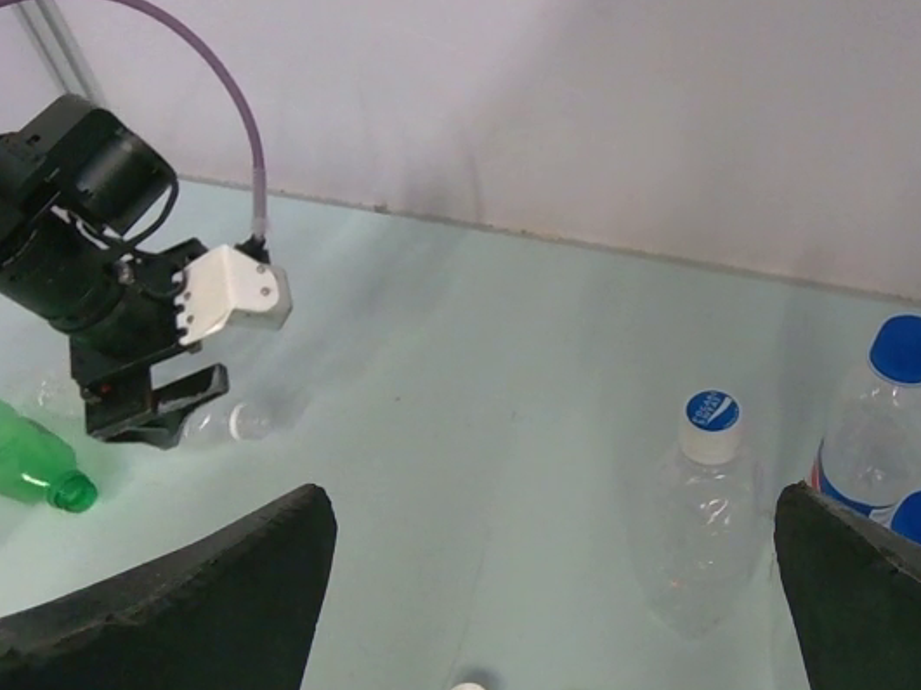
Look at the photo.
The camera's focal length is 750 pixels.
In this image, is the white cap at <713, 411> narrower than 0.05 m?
Yes

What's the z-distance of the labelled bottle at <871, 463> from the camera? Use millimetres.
377

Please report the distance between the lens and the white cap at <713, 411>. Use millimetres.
346

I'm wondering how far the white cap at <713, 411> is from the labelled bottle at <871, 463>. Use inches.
3.8

